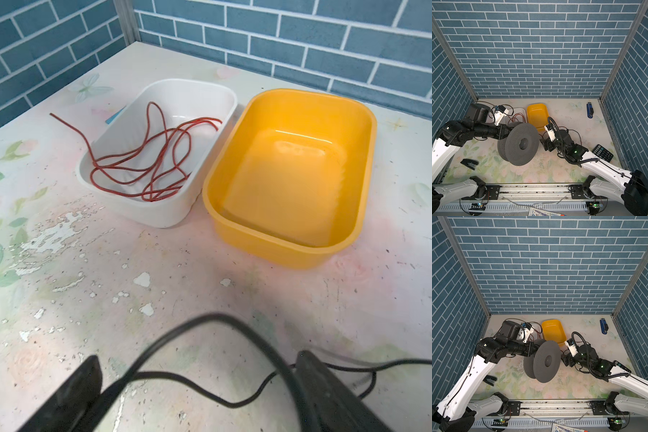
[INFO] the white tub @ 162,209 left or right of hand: left
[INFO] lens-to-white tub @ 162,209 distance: 283 millimeters
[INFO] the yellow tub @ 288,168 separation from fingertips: 330 millimeters
